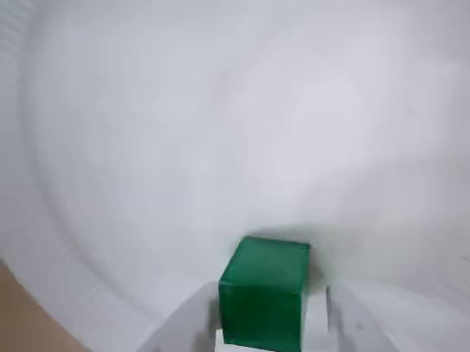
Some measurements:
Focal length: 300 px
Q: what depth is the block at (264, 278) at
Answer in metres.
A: Close to 0.071 metres.
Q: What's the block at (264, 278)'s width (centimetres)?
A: I'd estimate 2.0 centimetres.
